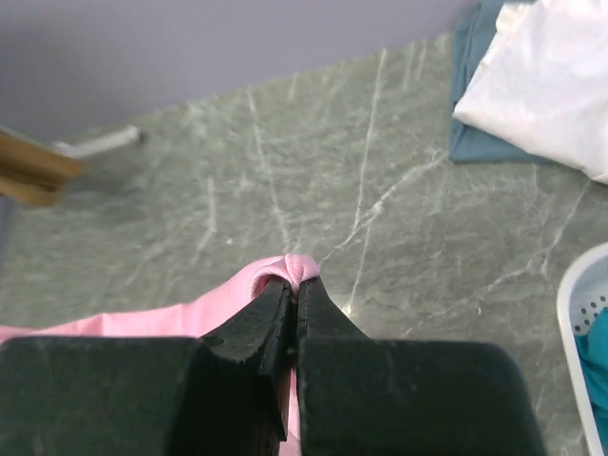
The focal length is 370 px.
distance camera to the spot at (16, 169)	0.521 meters.
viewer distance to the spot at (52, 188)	0.566 meters.
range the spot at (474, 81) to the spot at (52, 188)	0.632 meters.
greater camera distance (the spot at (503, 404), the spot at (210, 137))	The spot at (210, 137).
